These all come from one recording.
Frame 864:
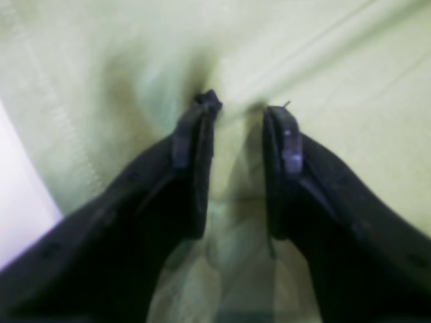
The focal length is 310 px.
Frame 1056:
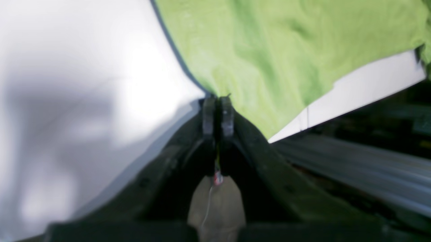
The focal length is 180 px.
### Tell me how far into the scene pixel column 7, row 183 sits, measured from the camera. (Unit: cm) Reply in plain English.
The camera is separated from pixel column 7, row 183 by 9.1 cm.

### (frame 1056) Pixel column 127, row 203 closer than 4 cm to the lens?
no

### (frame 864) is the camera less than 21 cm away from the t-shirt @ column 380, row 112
yes

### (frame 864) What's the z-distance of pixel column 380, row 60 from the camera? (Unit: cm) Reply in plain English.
Pixel column 380, row 60 appears at a camera distance of 10.6 cm.

